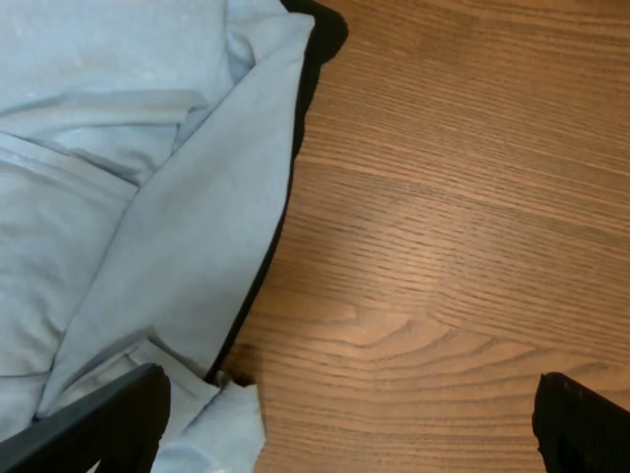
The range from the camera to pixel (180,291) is 258 millimeters.
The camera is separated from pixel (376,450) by 287 millimeters.
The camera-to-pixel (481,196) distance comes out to 283 millimeters.
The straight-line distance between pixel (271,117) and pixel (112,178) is 95 millimeters.
